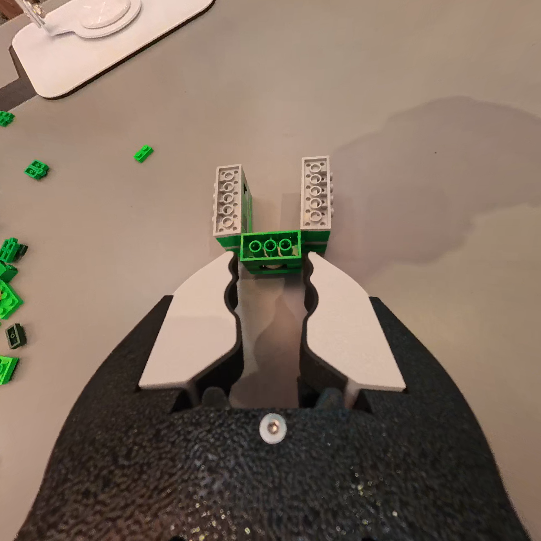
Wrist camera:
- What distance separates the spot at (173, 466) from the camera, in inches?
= 1.7
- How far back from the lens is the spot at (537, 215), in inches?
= 5.5
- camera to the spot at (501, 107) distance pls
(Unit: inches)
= 6.5
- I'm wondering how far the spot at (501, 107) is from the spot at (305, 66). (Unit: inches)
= 6.2
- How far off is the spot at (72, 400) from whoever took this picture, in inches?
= 5.6
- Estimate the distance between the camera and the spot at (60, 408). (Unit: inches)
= 5.5
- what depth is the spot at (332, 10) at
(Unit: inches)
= 8.9
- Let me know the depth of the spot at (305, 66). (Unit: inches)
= 8.1
